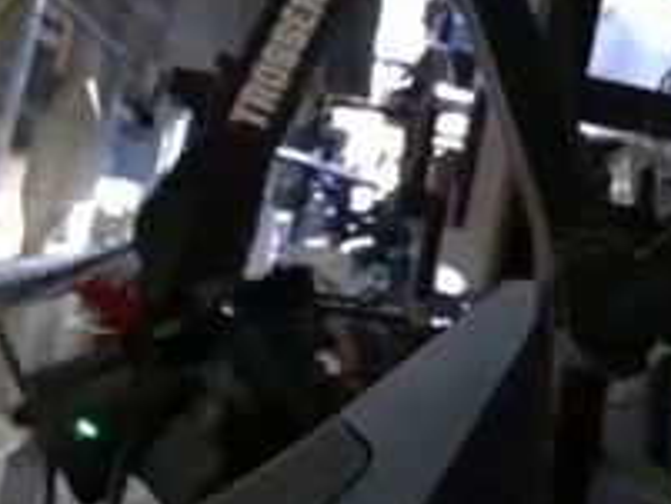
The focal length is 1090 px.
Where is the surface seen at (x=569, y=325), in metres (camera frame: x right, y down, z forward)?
(0.128, 0.041, 0.591)

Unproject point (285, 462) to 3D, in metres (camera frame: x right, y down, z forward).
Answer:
(-0.003, 0.013, 0.071)

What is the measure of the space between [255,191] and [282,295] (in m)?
0.06

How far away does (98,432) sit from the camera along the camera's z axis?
1.891 ft

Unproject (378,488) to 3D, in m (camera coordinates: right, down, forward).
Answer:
(0.003, 0.014, 0.067)

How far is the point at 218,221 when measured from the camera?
60.5 cm

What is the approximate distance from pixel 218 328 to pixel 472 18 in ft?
0.73

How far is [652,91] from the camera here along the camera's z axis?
3.20 meters

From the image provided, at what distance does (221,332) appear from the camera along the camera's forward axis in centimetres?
59.7

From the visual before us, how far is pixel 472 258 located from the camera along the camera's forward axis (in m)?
1.19

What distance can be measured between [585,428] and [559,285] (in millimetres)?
467

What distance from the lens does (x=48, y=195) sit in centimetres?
527.8

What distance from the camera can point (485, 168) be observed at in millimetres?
1186

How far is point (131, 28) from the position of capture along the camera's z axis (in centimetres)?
131.1

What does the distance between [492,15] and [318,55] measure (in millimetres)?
102

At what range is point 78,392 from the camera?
589 millimetres
